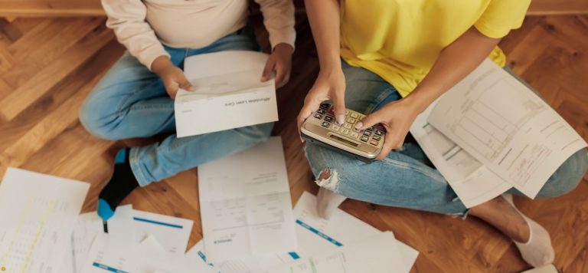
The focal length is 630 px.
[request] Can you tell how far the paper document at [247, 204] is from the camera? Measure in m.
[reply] 1.33 m
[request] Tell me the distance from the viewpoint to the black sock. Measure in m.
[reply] 1.31 m
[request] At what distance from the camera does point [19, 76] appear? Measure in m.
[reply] 1.48 m
